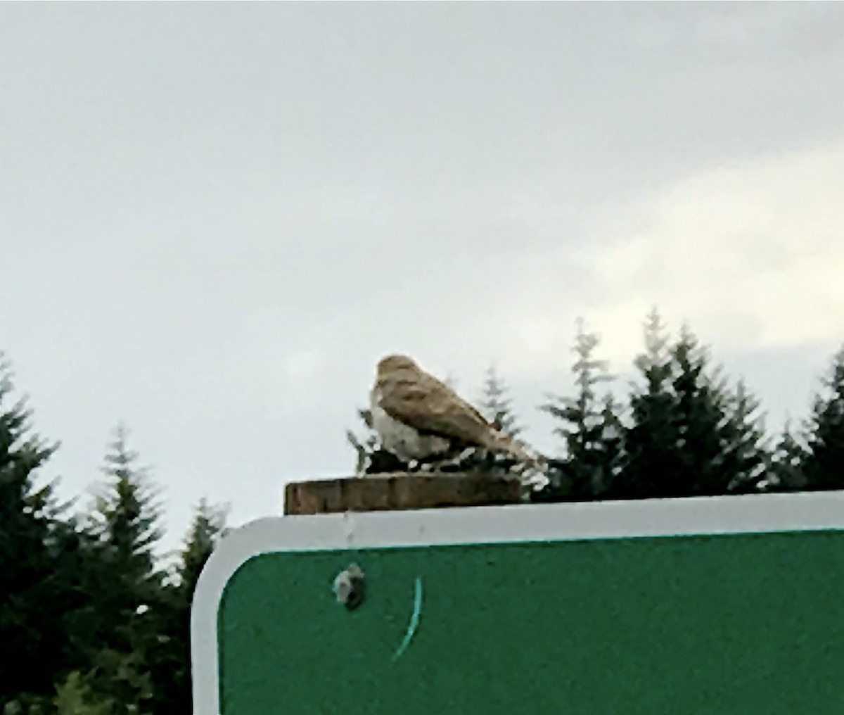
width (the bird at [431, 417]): 0.06 m
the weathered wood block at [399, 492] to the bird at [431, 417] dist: 0.44 m
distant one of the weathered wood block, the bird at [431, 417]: the bird
